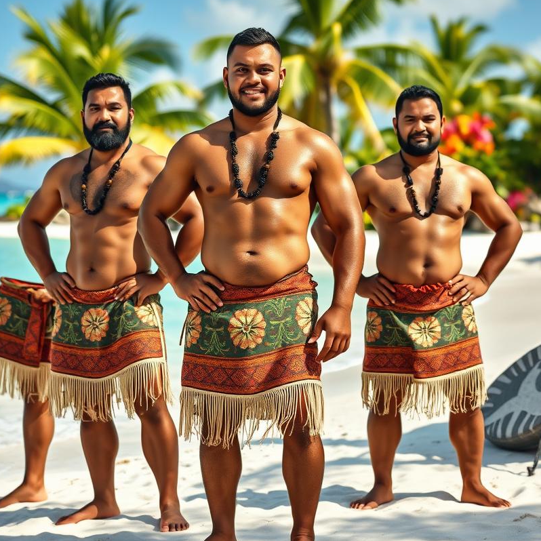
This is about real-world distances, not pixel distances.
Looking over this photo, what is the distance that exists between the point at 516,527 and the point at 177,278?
168 centimetres

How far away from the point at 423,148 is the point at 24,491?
2.64m

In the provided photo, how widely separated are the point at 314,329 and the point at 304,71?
1846cm

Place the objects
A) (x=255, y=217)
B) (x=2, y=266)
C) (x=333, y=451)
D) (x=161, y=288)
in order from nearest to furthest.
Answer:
(x=255, y=217)
(x=161, y=288)
(x=333, y=451)
(x=2, y=266)

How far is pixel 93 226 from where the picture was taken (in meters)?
3.77

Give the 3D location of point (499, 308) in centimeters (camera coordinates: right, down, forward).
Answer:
(258, 42, 953)

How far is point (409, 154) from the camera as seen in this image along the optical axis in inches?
153

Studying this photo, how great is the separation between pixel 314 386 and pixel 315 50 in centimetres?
1981

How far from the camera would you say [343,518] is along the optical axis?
12.1 ft

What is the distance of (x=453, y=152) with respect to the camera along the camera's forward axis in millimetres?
18663

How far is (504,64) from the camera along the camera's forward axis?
2615 cm

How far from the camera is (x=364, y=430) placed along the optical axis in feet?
18.2

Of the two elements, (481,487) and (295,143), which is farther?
(481,487)

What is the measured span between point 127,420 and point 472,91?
796 inches

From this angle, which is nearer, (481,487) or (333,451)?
(481,487)

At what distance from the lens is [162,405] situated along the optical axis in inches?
148

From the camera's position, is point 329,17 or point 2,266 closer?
point 2,266

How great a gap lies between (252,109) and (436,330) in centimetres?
138

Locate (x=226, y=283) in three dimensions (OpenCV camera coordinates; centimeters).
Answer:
(-16, 5, 311)

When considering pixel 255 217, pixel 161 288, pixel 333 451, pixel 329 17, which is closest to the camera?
pixel 255 217

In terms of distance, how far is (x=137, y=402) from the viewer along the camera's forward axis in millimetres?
3692

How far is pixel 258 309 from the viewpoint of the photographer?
308 centimetres

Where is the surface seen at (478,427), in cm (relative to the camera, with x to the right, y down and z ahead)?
(95, 71, 387)
